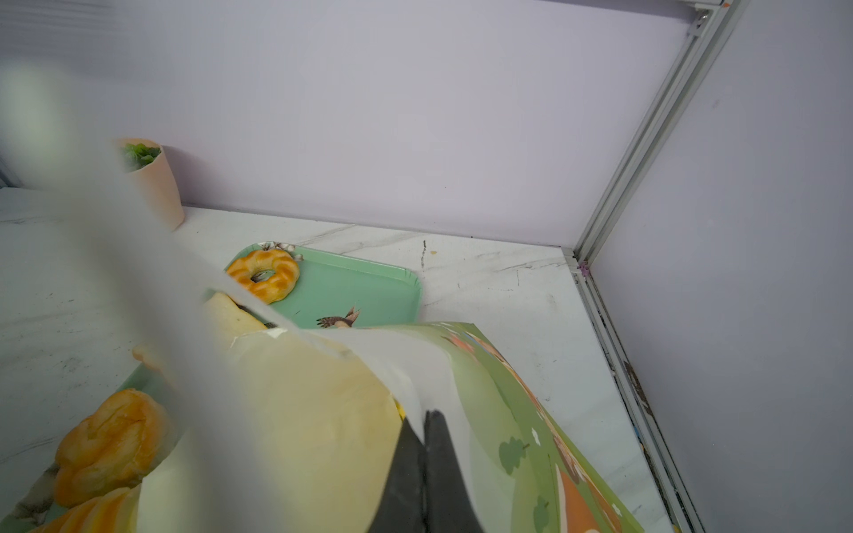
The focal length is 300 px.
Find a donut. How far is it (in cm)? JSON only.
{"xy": [271, 289], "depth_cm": 43.2}
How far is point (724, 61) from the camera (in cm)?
37.0
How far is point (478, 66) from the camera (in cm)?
43.5
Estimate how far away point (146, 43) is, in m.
0.444
